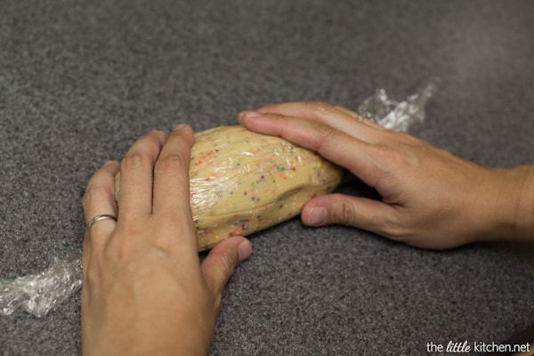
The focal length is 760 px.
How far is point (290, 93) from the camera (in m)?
0.577
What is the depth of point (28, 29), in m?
0.551
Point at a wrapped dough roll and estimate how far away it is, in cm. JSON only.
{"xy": [250, 182], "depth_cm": 45.3}
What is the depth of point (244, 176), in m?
0.453
